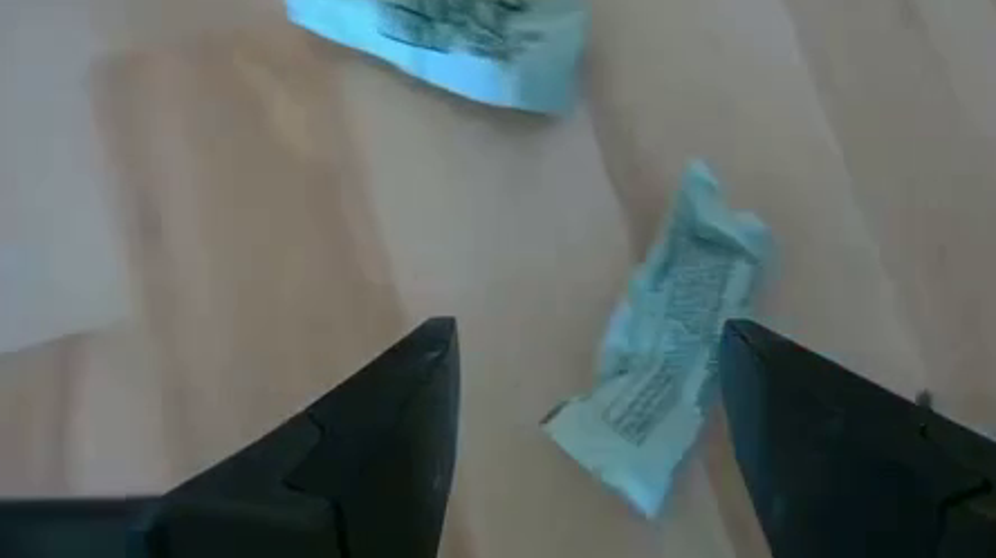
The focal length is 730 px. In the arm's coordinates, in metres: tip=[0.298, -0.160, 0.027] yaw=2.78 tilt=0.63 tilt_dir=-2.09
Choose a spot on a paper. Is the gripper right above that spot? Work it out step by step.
Paper: at (487, 41)
Going straight down, the gripper lands at: (570, 362)
Error right in the image ≈ -0.017 m
Error up in the image ≈ 0.056 m
Image right, in the arm's axes = (cos(yaw), sin(yaw)) = (cos(2.78), sin(2.78)) = (-0.935, 0.354)
Image up, in the arm's axes = (-sin(yaw), cos(yaw)) = (-0.354, -0.935)
Move = error right × image right + error up × image up = -0.017 × (-0.935, 0.354) + 0.056 × (-0.354, -0.935) = (-0.004, -0.058) m
Target = tip + move = (0.298, -0.160) + (-0.004, -0.058) = (0.294, -0.218) m
Distance to move = √((-0.004)² + (-0.058)²) = 0.058 m
Lined up (within 0.02 m)? 0.058 ≥ 0.02, so no
